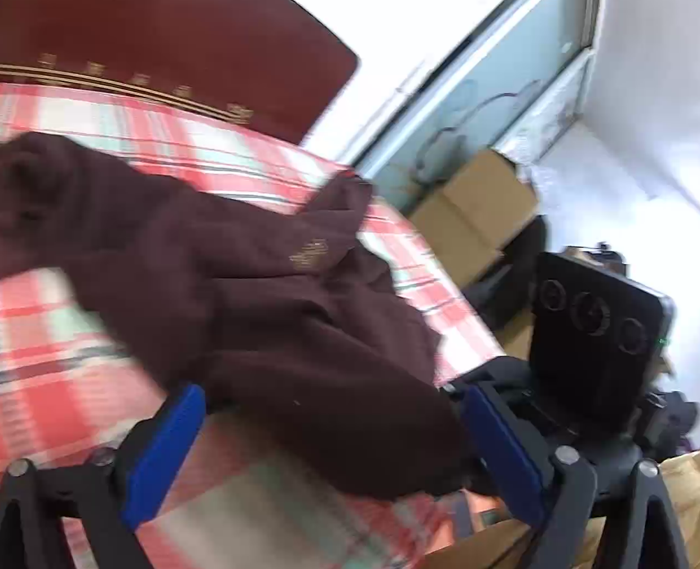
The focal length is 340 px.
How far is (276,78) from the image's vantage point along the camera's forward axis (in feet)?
1.540

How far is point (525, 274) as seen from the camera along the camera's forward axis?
153.6 centimetres

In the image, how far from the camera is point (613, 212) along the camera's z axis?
6.083ft

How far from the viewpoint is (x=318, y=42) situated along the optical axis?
0.457 m

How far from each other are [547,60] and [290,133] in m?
1.185

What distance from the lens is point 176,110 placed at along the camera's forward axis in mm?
384

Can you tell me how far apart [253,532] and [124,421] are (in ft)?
0.269

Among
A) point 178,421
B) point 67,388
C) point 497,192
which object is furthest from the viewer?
point 497,192

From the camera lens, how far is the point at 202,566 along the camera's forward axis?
3.85 inches

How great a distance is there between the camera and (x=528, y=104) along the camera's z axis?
124.0 centimetres

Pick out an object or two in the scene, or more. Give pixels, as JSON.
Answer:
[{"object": "headboard", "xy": [125, 19]}, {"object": "dark maroon garment", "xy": [258, 299]}]

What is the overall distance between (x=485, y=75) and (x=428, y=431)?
1.095 meters

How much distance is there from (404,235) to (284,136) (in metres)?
0.293

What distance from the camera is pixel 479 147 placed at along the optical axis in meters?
1.282

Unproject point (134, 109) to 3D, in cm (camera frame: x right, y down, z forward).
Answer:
(-26.3, -22.2, 31.6)

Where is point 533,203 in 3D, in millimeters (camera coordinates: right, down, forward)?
(673, -300, 1088)

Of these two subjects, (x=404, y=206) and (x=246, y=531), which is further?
(x=404, y=206)

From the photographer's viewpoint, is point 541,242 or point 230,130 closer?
point 230,130
